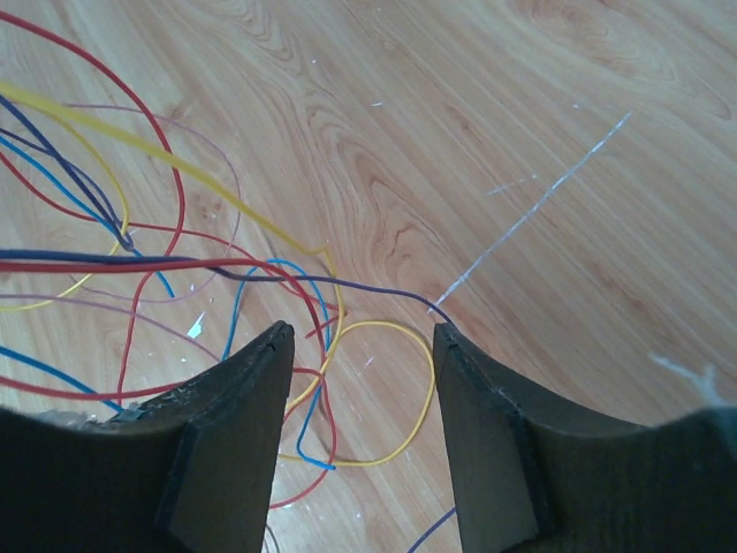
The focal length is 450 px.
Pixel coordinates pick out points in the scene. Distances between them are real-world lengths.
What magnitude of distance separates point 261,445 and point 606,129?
26.4cm

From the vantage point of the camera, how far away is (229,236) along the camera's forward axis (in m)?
0.30

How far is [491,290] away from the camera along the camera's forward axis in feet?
0.83

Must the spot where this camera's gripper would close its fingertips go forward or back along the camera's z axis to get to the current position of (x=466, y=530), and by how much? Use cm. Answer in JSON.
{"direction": "back", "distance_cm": 4.8}

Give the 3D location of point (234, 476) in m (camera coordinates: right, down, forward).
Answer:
(-0.024, 0.038, 0.083)

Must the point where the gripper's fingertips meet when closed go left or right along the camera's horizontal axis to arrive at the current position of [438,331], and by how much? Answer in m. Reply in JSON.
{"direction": "right", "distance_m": 0.029}

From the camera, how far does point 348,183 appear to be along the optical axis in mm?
292

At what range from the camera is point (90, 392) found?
0.954 feet

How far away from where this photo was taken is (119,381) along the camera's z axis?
0.29 metres

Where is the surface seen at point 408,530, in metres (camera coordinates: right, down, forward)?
(0.022, 0.132, 0.229)

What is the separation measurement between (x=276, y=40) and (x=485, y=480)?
0.35 meters

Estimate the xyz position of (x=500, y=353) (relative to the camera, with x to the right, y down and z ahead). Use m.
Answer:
(0.073, 0.043, 0.243)

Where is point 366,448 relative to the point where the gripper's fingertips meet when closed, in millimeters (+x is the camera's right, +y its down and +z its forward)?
(7, 76, 95)

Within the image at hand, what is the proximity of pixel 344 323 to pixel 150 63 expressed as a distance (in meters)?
0.28

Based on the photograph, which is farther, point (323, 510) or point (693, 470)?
point (323, 510)

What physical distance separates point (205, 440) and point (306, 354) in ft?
0.66

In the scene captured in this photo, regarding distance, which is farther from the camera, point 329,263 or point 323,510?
point 329,263

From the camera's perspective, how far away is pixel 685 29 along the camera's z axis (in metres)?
0.27

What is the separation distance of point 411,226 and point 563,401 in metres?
0.20

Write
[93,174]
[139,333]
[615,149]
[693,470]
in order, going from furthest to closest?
1. [93,174]
2. [139,333]
3. [615,149]
4. [693,470]

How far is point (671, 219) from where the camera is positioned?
0.24 metres

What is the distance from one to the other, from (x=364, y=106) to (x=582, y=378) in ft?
0.71

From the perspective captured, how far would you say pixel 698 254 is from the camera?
0.769 feet

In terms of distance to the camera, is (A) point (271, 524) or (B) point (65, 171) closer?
(A) point (271, 524)

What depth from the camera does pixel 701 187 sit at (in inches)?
9.59

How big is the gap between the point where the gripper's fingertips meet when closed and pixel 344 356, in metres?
0.12

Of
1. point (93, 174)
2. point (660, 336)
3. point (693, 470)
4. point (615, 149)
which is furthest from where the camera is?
point (93, 174)
